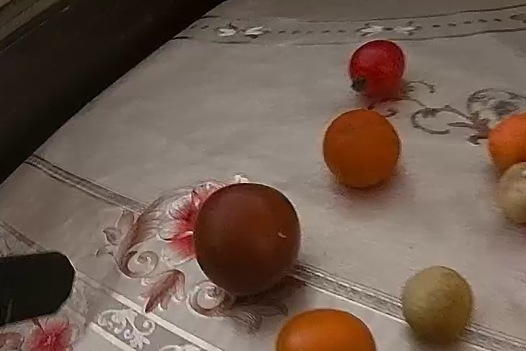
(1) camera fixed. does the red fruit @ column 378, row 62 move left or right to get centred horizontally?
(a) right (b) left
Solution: b
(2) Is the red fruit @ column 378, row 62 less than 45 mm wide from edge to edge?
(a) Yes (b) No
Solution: a
